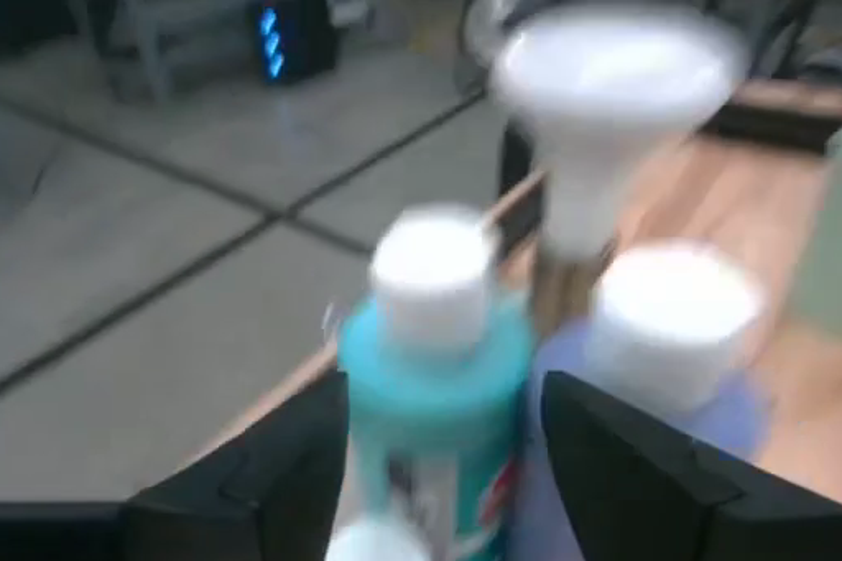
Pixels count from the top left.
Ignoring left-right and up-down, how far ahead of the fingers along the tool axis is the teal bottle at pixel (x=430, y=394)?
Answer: 0.9 cm
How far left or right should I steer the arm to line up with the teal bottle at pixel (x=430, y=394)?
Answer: 0.5 cm left
